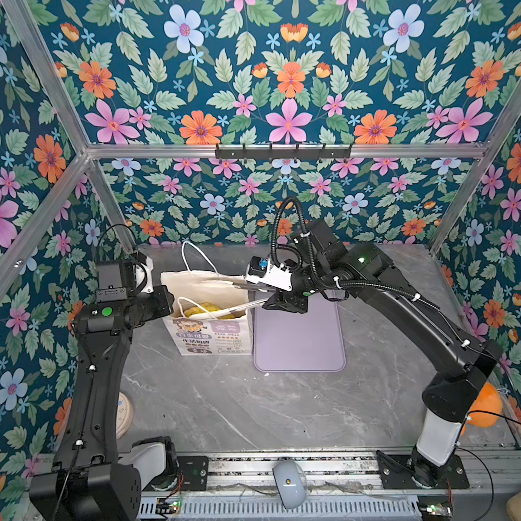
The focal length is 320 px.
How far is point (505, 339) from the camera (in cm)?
92.3
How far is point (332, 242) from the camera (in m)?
0.55
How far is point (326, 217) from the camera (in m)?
1.18
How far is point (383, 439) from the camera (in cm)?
80.9
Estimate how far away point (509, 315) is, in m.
0.91
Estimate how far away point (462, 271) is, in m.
1.11
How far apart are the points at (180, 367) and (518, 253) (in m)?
1.00
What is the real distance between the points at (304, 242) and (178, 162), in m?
0.63
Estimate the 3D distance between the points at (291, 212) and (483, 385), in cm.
84.1
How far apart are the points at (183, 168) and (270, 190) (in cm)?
29.1
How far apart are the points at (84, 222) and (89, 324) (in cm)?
62.5
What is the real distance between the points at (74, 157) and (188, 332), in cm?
61.4
